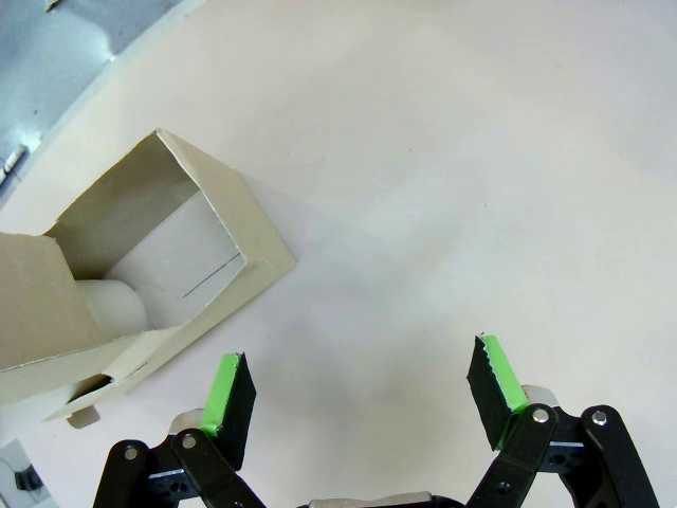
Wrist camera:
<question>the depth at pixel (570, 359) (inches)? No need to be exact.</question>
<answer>8 in</answer>
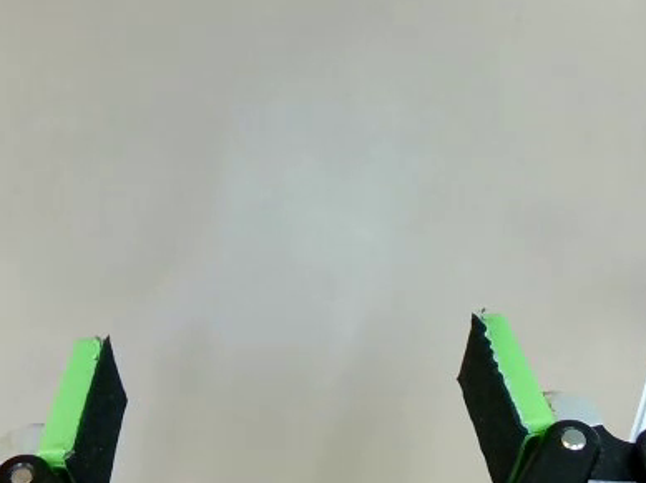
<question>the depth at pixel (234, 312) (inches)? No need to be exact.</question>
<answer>14 in</answer>
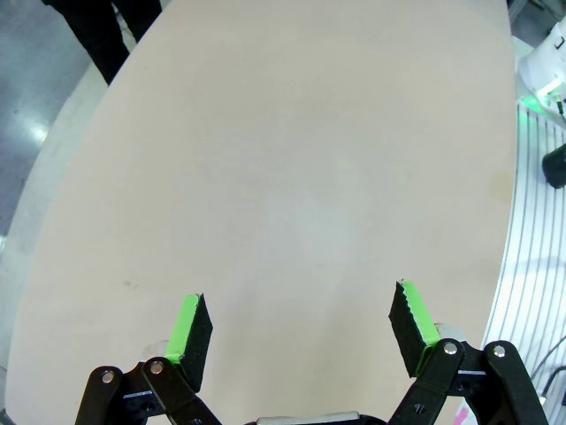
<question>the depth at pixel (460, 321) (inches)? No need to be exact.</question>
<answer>13 in</answer>
